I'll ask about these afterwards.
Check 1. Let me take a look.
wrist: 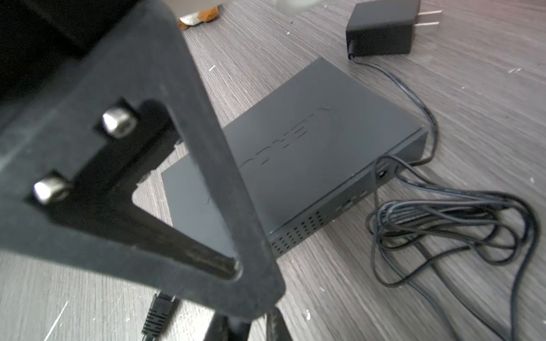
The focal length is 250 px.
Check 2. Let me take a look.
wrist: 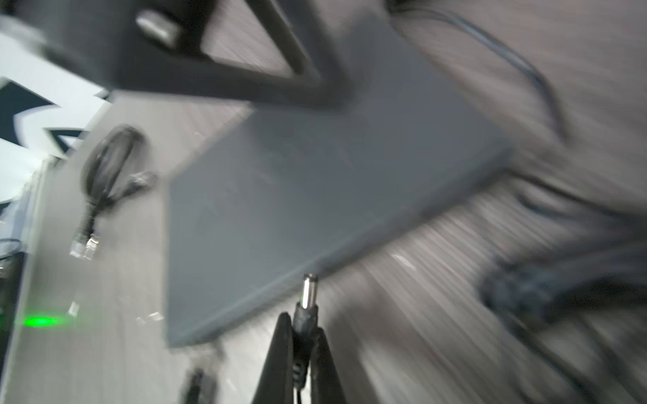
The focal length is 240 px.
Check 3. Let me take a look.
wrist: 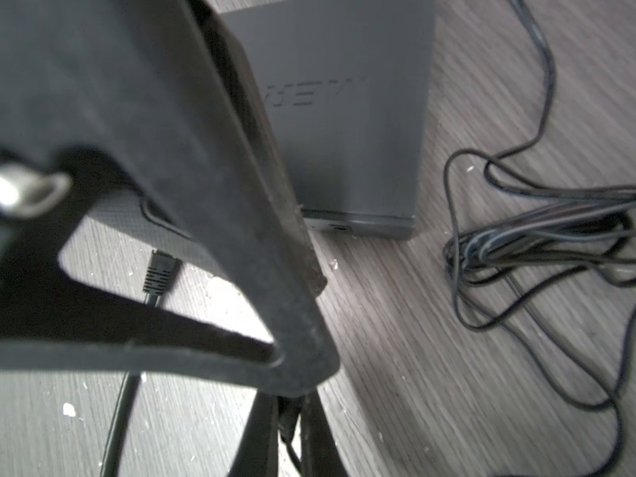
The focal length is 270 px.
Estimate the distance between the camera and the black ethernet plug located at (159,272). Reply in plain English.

The photo places the black ethernet plug located at (159,272) at a depth of 0.143 m.

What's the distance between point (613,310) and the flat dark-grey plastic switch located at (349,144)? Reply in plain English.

Measured in 3D, the distance from point (613,310) to the flat dark-grey plastic switch located at (349,144) is 0.109 m.

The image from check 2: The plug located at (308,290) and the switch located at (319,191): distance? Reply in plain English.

Straight-line distance, the plug located at (308,290) to the switch located at (319,191): 0.037 m.

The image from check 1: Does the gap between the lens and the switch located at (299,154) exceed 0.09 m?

yes

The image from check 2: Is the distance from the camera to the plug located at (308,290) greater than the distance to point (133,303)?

no

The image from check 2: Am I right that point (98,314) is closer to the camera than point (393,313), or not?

no

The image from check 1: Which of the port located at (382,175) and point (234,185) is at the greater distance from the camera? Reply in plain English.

Measured from the camera, the farther of the port located at (382,175) and point (234,185) is the port located at (382,175).

